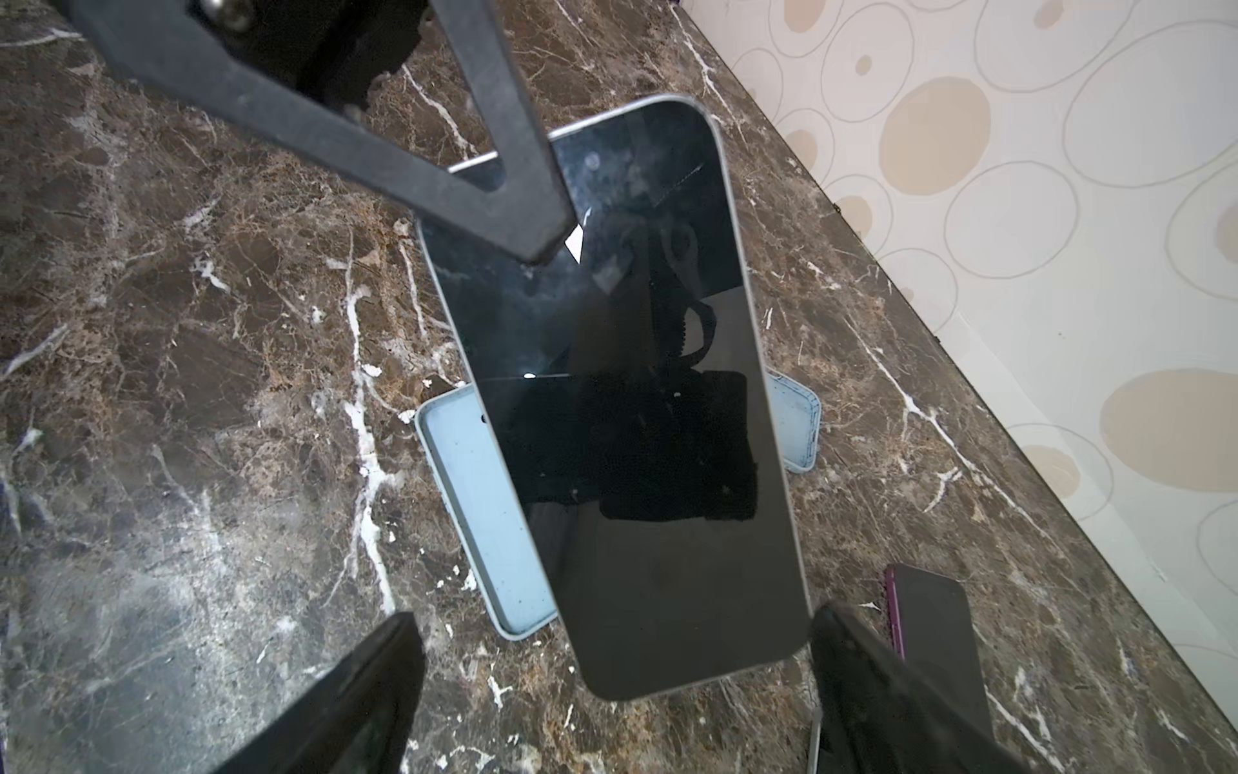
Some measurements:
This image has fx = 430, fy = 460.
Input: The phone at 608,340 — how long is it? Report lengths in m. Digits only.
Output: 0.143
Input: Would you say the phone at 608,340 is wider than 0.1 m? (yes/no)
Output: no
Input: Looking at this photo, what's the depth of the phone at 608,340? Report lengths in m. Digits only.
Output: 0.104
